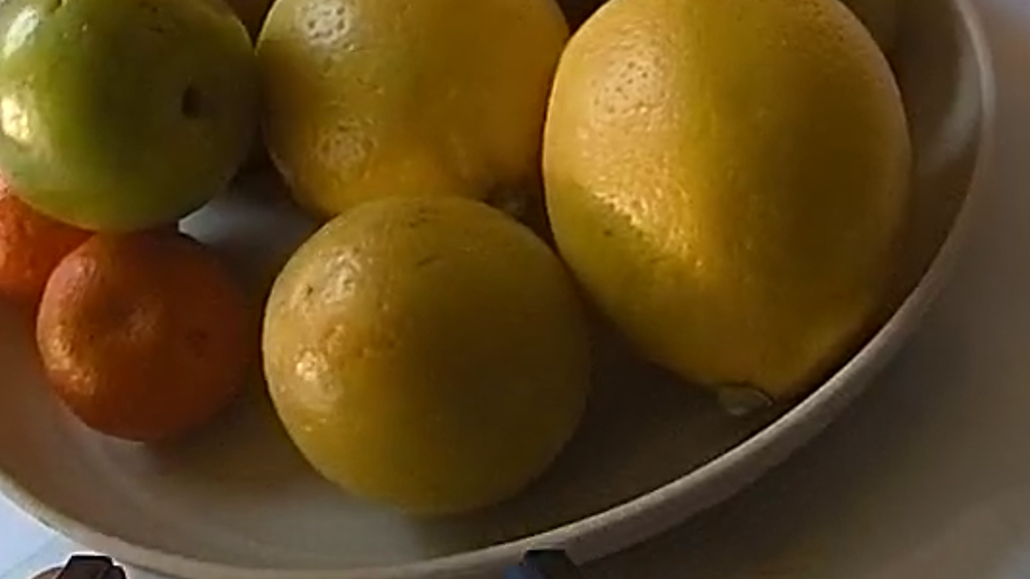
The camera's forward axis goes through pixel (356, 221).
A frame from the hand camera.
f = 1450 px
**Taking the camera as the origin, where is the tangerine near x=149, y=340? Express it as x, y, z in meters along x right, y up, z forward.**
-0.027, -0.014, 0.234

